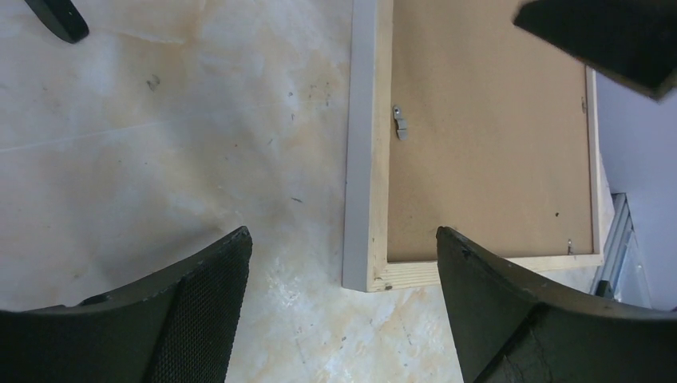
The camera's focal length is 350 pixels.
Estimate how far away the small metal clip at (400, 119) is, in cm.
23.3
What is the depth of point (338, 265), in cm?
19.8
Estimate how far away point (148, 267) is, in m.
0.14
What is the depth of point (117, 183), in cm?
13.2
